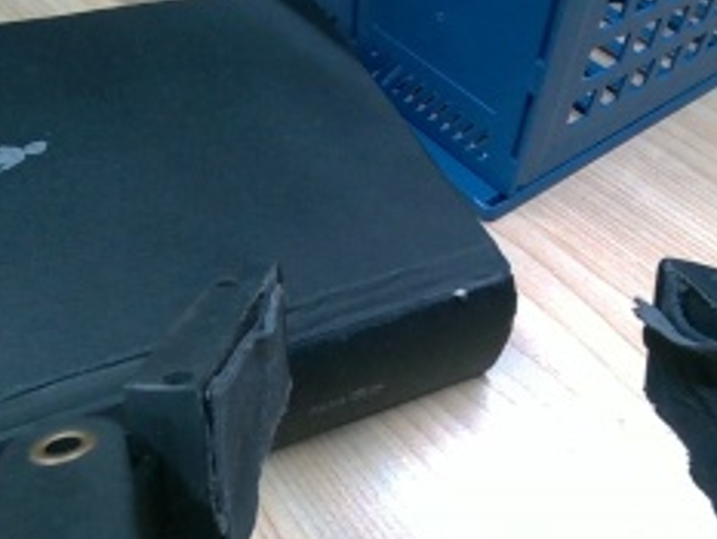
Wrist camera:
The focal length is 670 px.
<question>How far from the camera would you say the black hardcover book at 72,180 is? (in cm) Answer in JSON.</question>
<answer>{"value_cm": 16.7}</answer>
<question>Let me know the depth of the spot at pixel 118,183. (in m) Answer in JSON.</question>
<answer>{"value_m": 0.168}</answer>
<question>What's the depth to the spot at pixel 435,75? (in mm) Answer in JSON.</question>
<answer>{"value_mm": 219}</answer>
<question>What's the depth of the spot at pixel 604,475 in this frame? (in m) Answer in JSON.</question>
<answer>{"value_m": 0.163}</answer>
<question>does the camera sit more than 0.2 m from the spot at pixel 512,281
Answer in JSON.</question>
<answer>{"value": false}</answer>
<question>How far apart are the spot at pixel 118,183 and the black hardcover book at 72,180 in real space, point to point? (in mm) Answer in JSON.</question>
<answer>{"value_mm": 11}</answer>
